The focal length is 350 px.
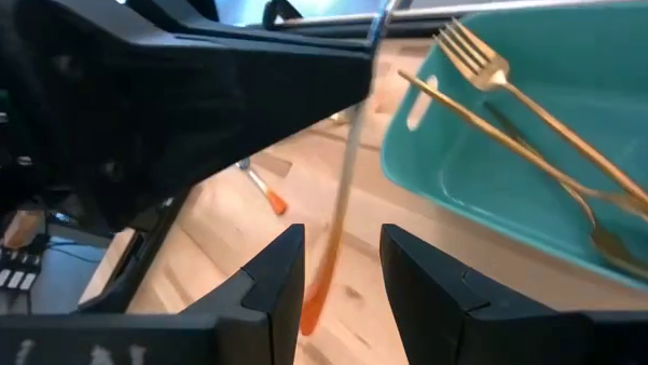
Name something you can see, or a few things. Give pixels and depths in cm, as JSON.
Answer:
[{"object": "gold fork", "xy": [481, 56], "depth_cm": 26.5}]

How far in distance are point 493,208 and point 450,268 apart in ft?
0.737

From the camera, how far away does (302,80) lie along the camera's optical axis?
93 mm

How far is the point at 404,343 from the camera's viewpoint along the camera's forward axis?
0.291ft

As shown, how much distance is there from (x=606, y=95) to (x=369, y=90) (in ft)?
0.806

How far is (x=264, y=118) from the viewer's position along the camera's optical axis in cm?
9.6

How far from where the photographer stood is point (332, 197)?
388mm

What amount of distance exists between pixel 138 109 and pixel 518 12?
255 mm

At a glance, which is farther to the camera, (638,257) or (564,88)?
(564,88)

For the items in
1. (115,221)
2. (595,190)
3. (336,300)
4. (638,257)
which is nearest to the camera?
(115,221)

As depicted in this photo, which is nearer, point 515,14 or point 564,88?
point 515,14

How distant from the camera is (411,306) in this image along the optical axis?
8.4cm

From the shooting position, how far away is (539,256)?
248 mm

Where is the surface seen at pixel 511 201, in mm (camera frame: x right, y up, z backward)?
(143, -14, -270)

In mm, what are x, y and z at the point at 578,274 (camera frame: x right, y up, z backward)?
(166, -60, -231)

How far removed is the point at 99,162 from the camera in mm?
82

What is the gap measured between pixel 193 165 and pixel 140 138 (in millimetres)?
15

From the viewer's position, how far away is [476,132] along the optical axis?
1.008ft
